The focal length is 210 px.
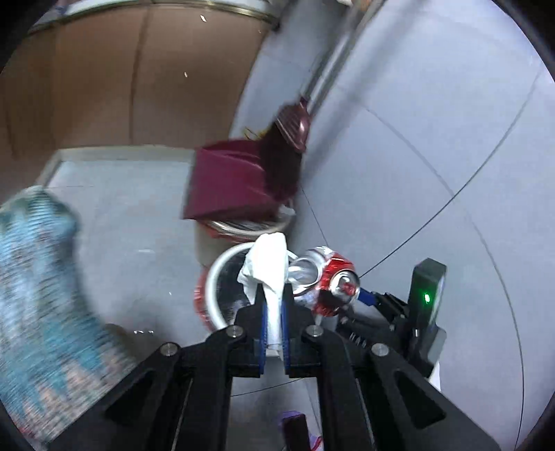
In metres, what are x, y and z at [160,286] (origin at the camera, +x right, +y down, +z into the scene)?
(-0.351, 0.163, 0.574)

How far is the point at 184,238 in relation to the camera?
0.703 metres

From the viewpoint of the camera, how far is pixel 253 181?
0.521 meters

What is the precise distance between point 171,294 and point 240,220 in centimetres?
33.7

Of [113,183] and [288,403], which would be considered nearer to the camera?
[288,403]

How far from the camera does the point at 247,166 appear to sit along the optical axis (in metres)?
0.561

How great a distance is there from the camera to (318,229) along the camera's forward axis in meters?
0.539

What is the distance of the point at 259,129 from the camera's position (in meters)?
0.686

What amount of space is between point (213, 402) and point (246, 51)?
2.930 feet

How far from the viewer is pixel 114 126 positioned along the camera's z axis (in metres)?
0.631

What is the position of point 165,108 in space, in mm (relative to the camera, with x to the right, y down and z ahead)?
(-440, -506, 668)

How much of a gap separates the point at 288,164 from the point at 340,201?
154mm

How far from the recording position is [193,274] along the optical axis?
643 millimetres

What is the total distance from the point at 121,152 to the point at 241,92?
61.0 centimetres

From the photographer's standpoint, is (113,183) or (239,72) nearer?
(239,72)

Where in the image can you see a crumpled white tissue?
[267, 267]

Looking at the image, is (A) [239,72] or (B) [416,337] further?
(A) [239,72]

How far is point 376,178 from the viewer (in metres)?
0.368
